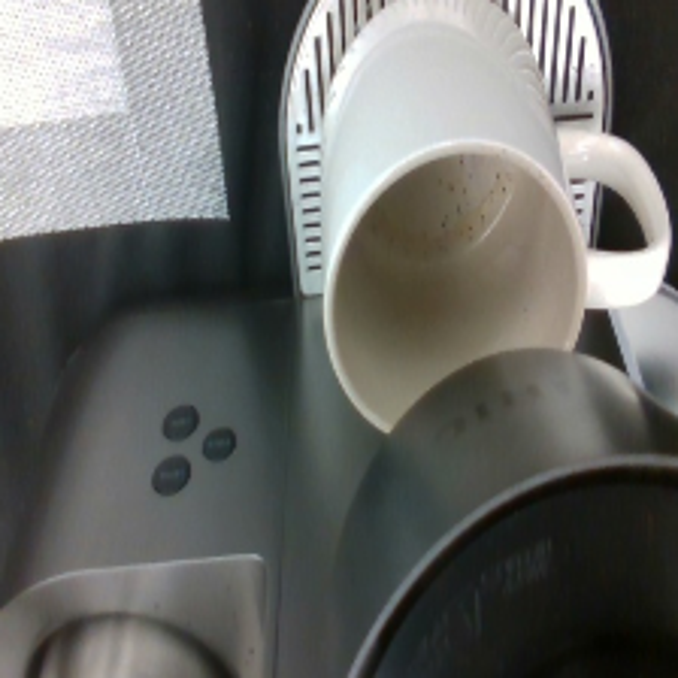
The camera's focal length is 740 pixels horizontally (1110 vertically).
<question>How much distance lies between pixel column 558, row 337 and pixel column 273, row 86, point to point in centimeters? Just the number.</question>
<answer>15.6</answer>
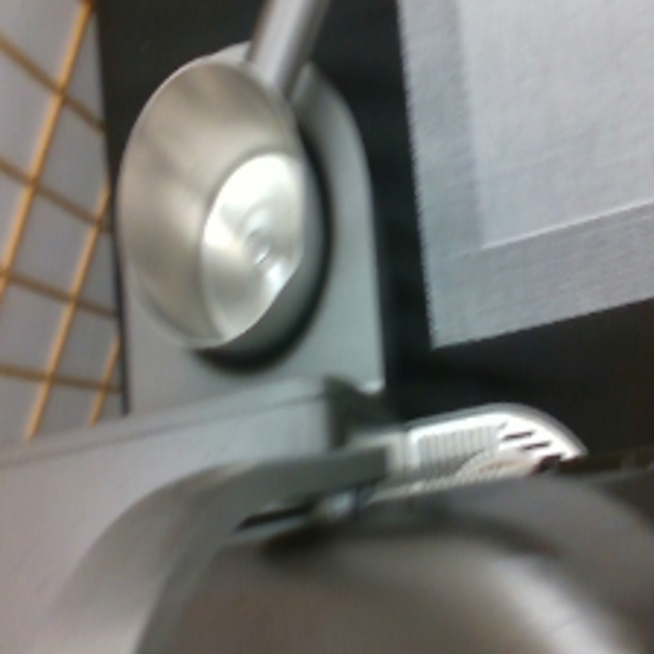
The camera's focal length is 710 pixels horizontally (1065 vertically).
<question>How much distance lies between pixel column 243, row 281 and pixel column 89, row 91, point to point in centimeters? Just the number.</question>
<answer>42.2</answer>
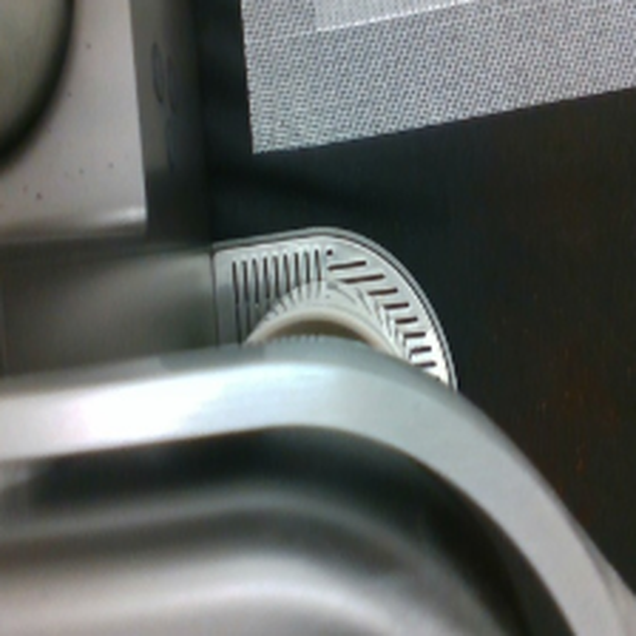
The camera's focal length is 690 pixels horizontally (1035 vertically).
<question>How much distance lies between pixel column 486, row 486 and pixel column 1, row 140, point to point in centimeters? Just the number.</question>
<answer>22.4</answer>
